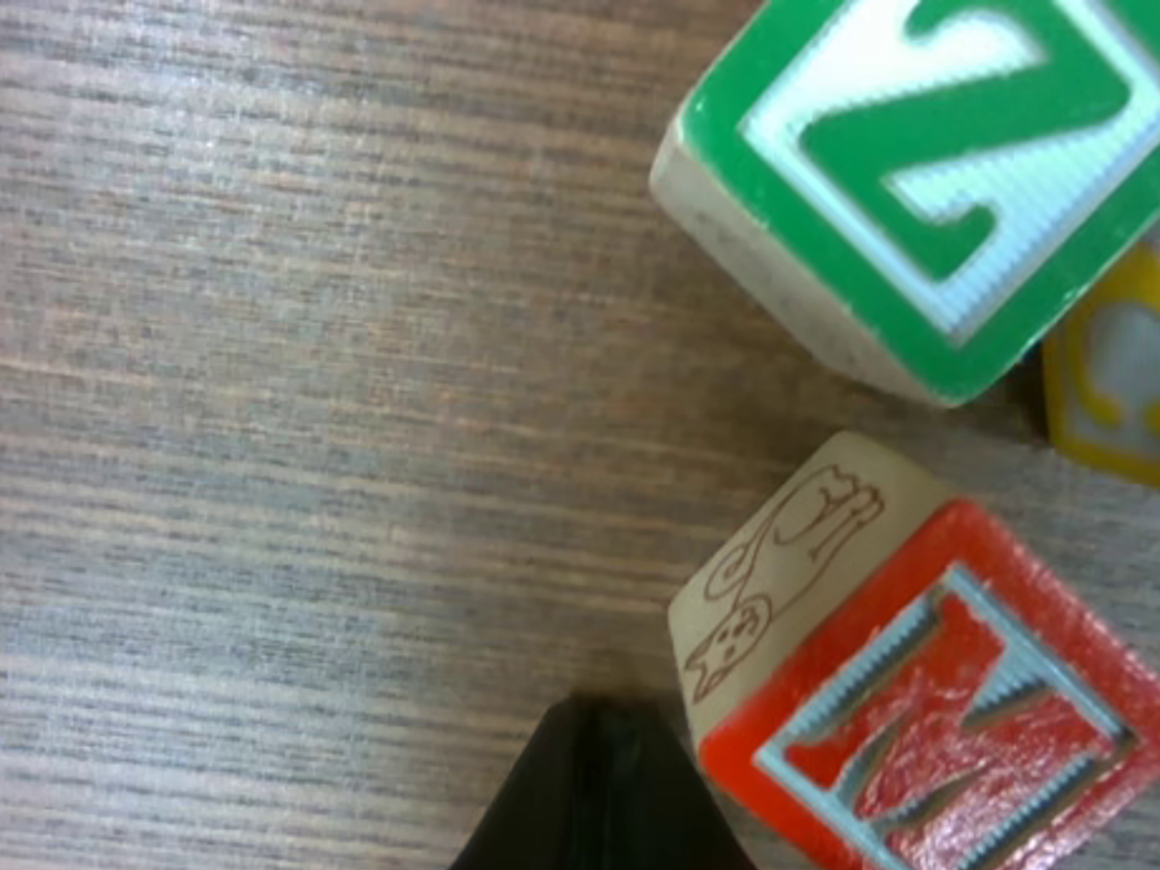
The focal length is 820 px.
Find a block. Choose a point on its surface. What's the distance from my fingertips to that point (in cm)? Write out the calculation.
Where the fingertips would meet: pixel (604, 745), depth ~ 9.5 cm
Block: pixel (931, 722), depth ~ 6.7 cm
Forward = object depth - fingertip depth = 6.7 - 9.5 = -2.8 cm
Right of the fingertips ~ 2.7 cm
Down from the fingertips ~ -1.2 cm
Straight-line distance = sqrt(forward**2 + right**2 + down**2) = sqrt((-2.8)**2 + 2.7**2 + (-1.2)**2) = 4.1 cm
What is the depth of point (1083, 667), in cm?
6.7
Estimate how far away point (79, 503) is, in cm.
9.2
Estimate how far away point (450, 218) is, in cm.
8.6
